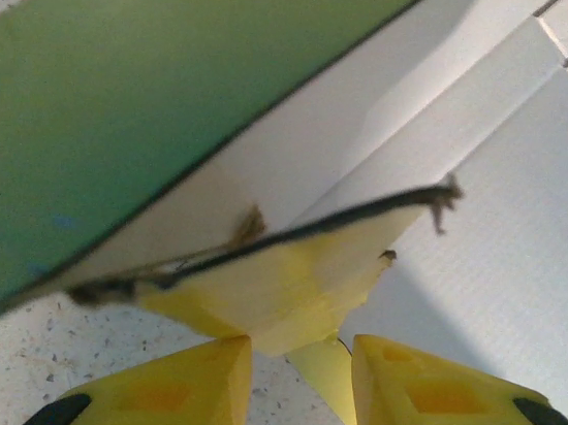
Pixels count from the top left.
the point at (x=456, y=232) to the point at (x=428, y=229) straight line (inches)	0.5
the point at (x=71, y=6) behind the point at (x=416, y=393) (depth) (inches)	3.9
depth of the point at (x=428, y=229) (inches)	6.9
